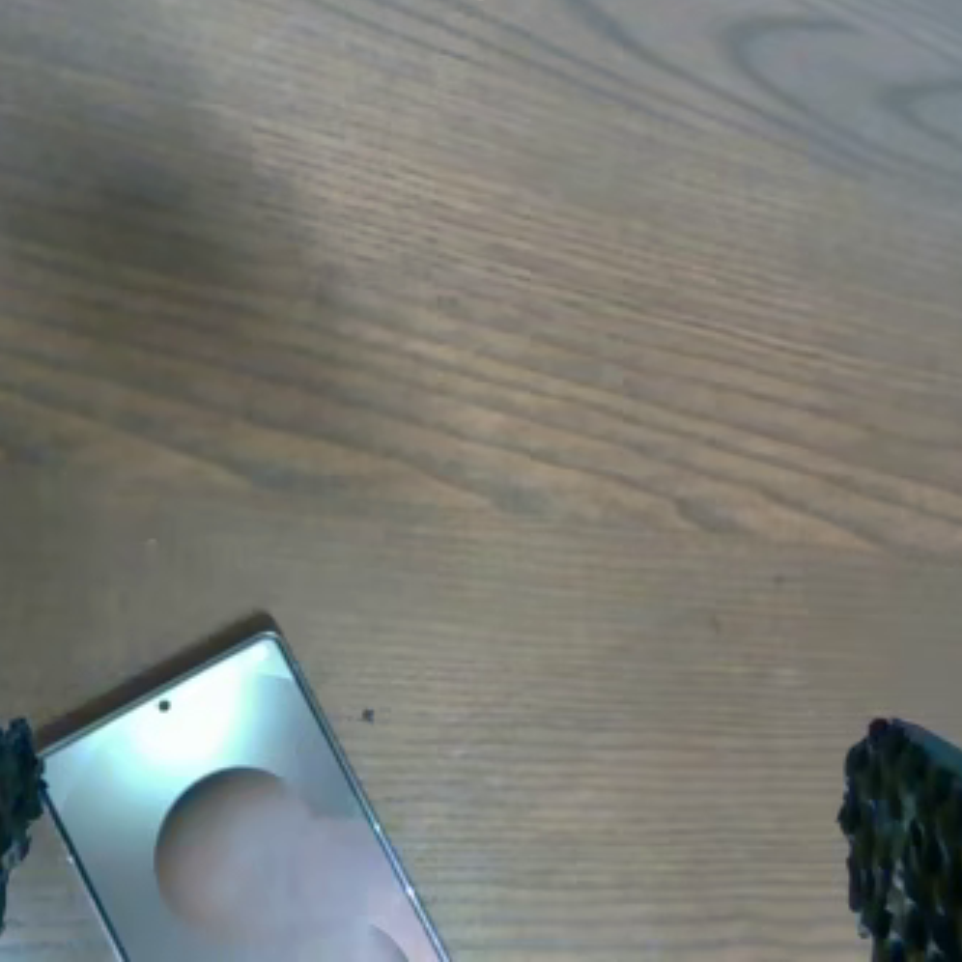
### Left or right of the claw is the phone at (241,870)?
Left

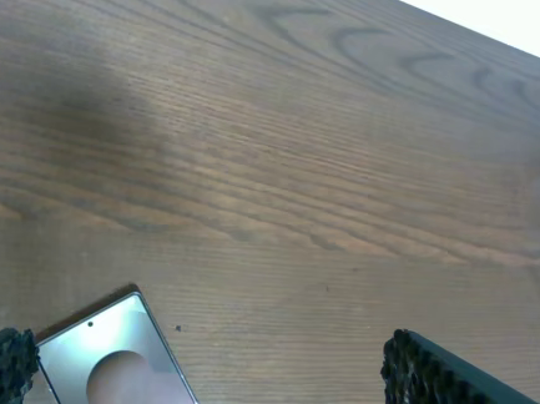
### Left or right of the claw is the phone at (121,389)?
Left

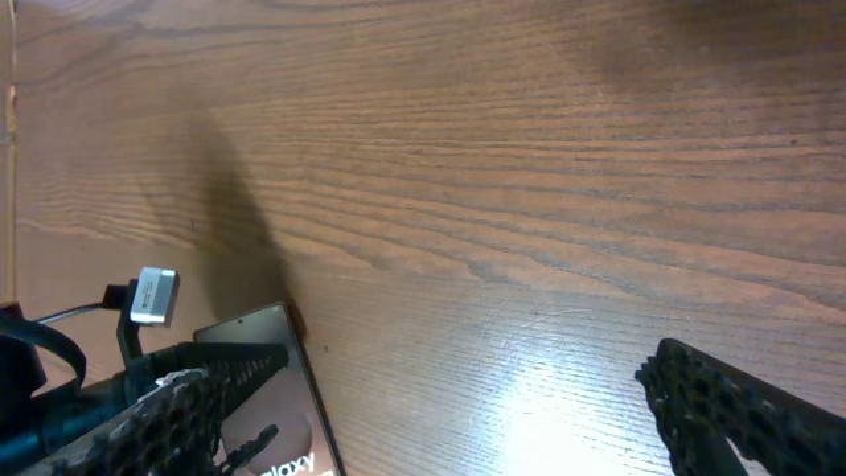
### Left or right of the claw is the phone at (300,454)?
Left

